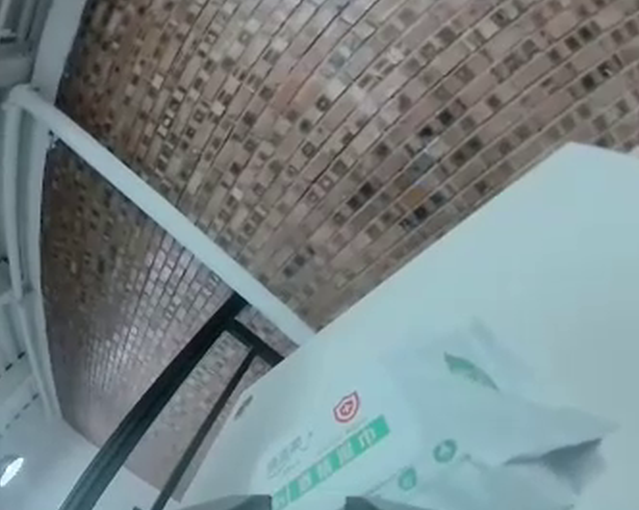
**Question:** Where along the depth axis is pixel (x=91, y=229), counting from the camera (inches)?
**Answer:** 58.8

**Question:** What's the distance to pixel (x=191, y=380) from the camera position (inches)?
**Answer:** 71.8

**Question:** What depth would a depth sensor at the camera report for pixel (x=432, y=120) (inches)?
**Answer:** 36.8

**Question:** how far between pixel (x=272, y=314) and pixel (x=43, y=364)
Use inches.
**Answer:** 141.3

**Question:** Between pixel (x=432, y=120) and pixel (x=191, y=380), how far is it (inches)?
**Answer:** 79.4

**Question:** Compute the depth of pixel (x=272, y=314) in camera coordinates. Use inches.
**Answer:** 46.9

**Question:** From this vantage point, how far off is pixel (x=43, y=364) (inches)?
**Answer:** 101.3

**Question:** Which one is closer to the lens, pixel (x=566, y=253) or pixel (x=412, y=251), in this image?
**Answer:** pixel (x=566, y=253)

